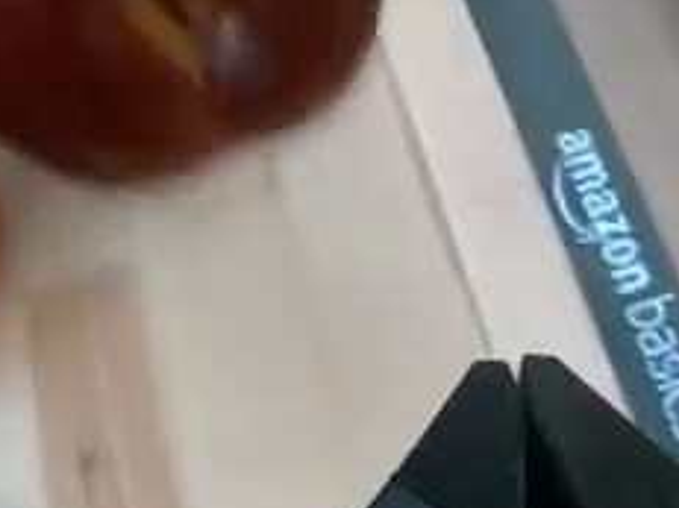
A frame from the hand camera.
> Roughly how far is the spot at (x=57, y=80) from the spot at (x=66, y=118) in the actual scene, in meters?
0.006 meters.
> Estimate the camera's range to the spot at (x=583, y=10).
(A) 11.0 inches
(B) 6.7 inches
(A)
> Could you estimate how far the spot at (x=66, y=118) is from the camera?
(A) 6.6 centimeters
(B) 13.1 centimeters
(B)
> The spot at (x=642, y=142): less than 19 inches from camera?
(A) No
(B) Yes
(B)
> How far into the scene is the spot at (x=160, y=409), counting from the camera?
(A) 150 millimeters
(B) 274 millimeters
(B)
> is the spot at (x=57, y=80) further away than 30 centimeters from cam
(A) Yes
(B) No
(B)
